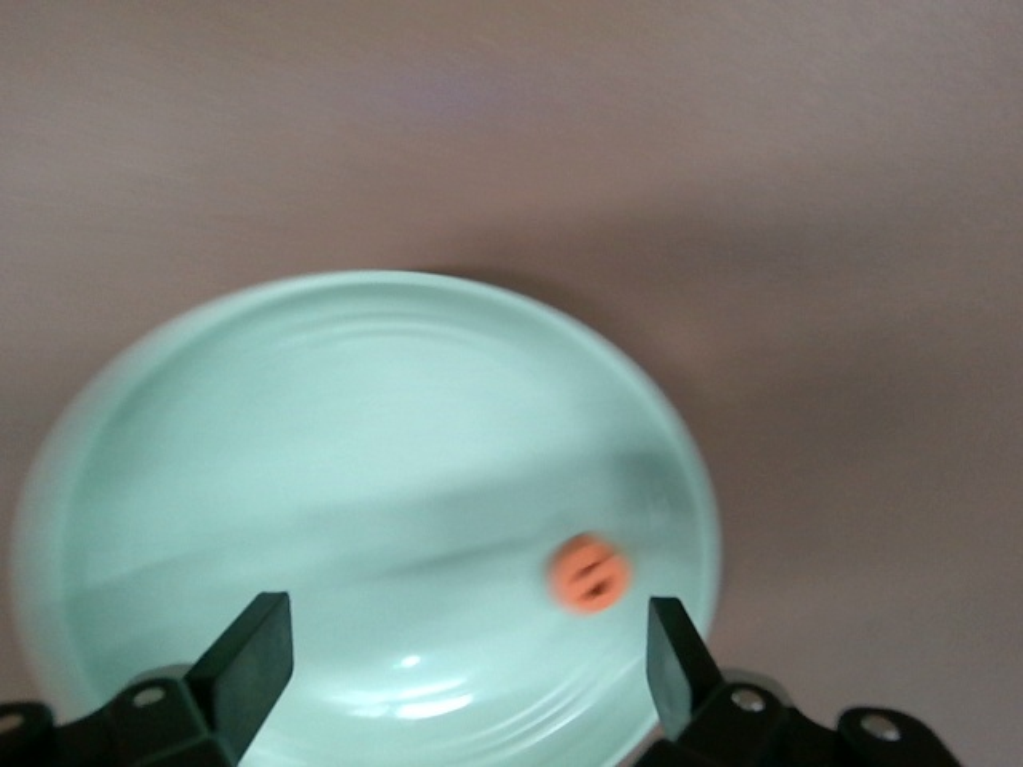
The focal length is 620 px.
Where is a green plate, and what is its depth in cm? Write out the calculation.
Position in the image: (322, 416)
Opposite edges: (18, 519), (716, 519)
Apparent span = 716 − 18 = 698 px
Actual span ≈ 21.9 cm
Depth = focal length × actual span / apparent span = 620 × 21.9 / 698 = 19.5 cm
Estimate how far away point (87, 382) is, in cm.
18.3
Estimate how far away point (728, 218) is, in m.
0.19
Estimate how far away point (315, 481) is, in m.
0.20
